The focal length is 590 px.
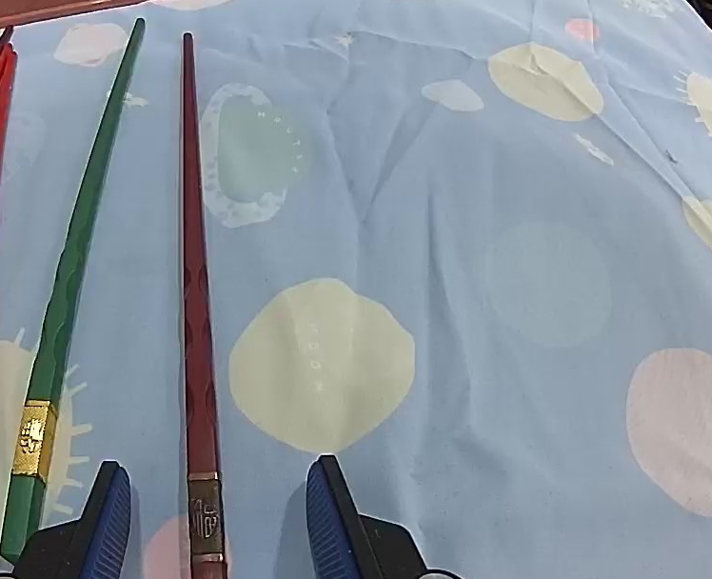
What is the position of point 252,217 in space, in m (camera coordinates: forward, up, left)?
(0.173, 0.021, 0.030)

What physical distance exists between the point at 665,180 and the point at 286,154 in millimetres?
141

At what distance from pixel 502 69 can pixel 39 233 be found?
0.19 m

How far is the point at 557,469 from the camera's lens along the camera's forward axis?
13.2 cm

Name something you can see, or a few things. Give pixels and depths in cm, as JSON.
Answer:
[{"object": "lone dark red chopstick", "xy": [199, 323], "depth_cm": 14.8}, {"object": "green chopstick", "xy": [73, 283], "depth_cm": 15.1}]

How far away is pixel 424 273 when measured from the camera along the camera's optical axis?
16.5 cm

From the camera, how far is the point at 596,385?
0.484 ft

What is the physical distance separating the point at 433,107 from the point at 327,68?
0.05 m

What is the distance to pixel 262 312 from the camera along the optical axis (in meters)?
0.15

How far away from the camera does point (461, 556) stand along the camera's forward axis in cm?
11.7

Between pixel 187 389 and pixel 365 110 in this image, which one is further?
pixel 365 110

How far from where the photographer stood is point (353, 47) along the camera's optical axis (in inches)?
9.32

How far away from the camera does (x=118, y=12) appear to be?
25.8cm

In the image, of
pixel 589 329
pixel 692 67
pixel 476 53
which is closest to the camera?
pixel 589 329

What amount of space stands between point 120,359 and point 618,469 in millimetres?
129

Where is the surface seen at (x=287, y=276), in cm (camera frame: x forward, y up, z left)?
(16.1, 0.3, 1.8)

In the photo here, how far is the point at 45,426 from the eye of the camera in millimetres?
122

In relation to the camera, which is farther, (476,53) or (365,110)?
(476,53)
